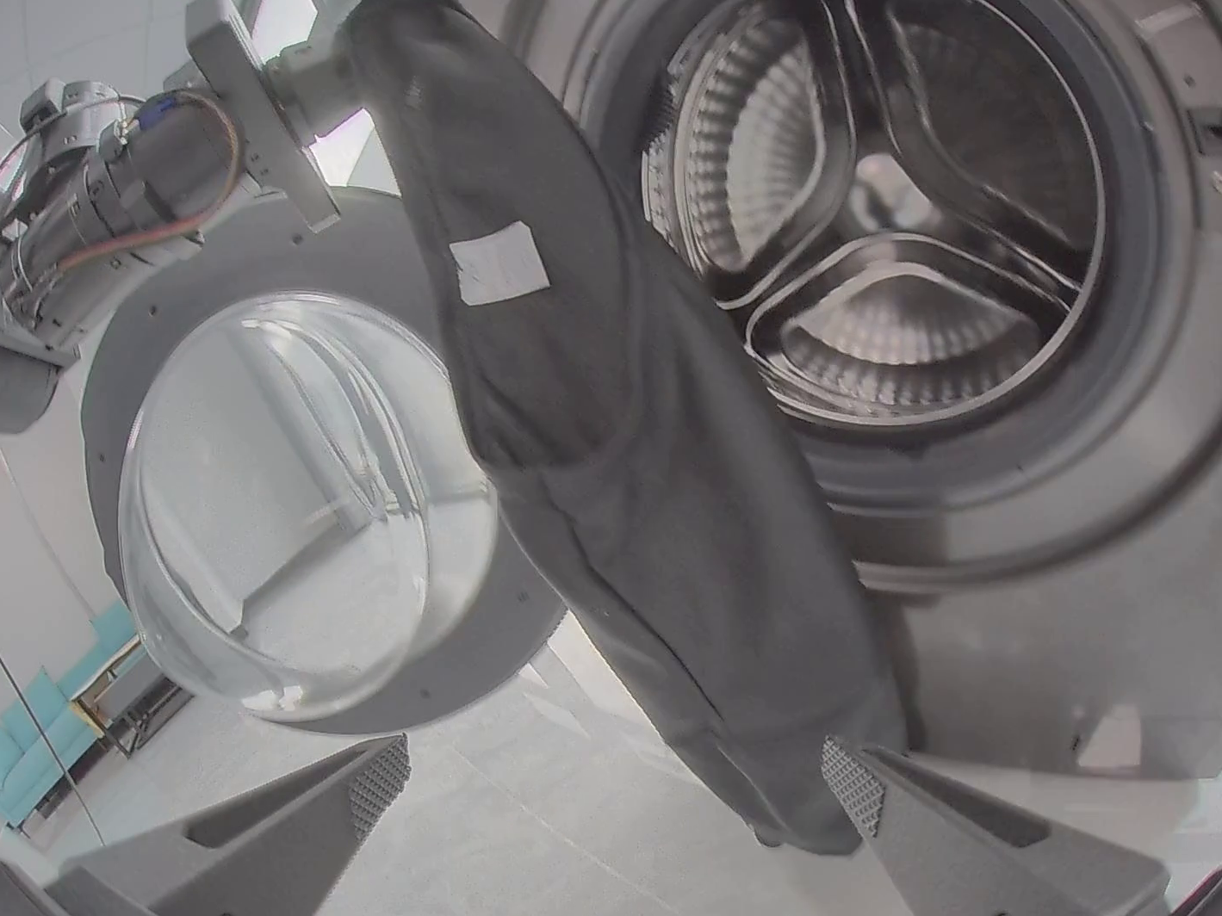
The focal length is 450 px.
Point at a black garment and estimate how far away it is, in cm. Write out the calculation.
Location: (629, 436)
Edge pixels: (496, 487), (740, 349)
Apparent size = sqrt((740 - 496)^2 + (487 - 349)^2) = 280 px
Physical size ≈ 9.2 cm
Depth = focal length * physical size / apparent size = 450 * 9.2 / 280 = 14.8 cm
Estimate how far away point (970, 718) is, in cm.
28.4
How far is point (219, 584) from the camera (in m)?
0.30
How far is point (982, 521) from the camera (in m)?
0.21
